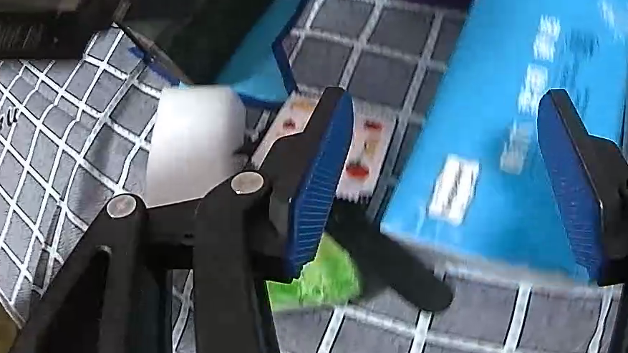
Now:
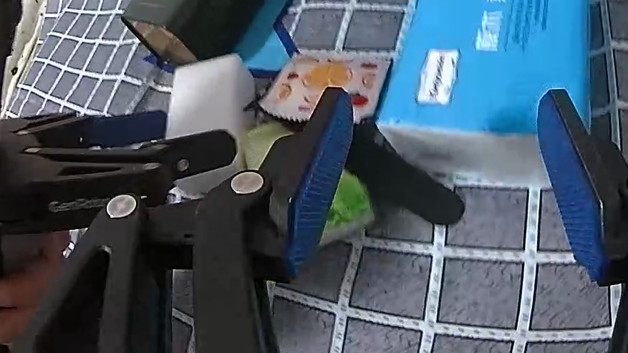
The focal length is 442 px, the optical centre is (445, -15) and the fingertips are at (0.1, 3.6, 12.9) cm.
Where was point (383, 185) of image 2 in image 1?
[374, 266]
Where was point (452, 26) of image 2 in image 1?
[476, 127]
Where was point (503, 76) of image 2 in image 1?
[523, 202]
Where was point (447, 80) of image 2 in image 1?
[464, 197]
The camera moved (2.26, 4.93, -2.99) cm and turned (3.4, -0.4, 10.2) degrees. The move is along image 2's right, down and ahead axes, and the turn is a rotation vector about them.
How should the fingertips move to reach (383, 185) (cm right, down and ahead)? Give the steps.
Same point in image 1: (374, 266)
Lens distortion: too large to triangulate
Estimated depth ≈ 19.7 cm
Right of the camera ≈ -3.0 cm
Down from the camera ≈ 9.7 cm
Offset = (right, down, depth) − fingertips = (-3.0, 9.7, 19.7) − (0.1, 3.6, 12.9) = (-3.1, 6.1, 6.8) cm
Between the fingers? no
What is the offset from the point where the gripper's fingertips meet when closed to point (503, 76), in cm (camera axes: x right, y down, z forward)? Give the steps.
Same point in image 1: (523, 202)
Lens distortion: too large to triangulate
Estimated depth ≈ 18.0 cm
Right of the camera = (x − centre x) × depth ÷ focal length = (503 − 445) × 18.0 ÷ 442 = 2.4 cm
Down from the camera = (y − centre y) × depth ÷ focal length = (76 − (-15)) × 18.0 ÷ 442 = 3.7 cm
Offset = (right, down, depth) − fingertips = (2.4, 3.7, 18.0) − (0.1, 3.6, 12.9) = (2.3, 0.1, 5.1) cm
Between the fingers? no
